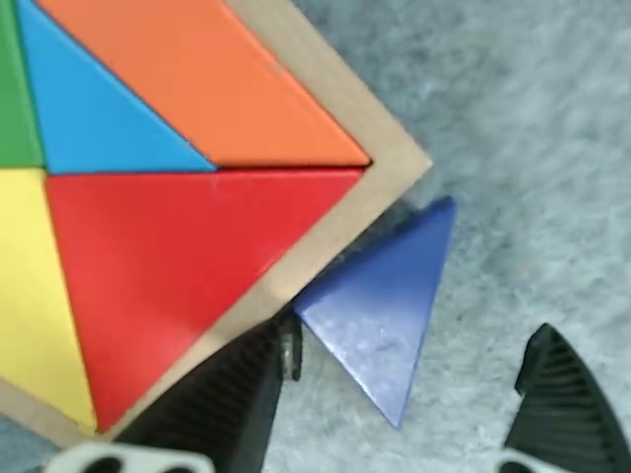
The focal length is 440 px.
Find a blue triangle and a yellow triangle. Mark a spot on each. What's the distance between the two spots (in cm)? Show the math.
Blue triangle: pixel (97, 128), depth ≈ 9.1 cm
Yellow triangle: pixel (40, 355), depth ≈ 10.7 cm
Offset across the image ≈ 5.5 cm
Depth offset = 10.7 − 9.1 = 1.6 cm
Total distance = √(offset across the image² + depth offset²) = √(5.5² + 1.6²) = 5.7 cm
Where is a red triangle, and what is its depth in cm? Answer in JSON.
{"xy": [163, 250], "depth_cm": 9.9}
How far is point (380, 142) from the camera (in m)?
0.095
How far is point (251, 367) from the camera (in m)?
0.098
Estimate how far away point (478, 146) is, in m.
0.108
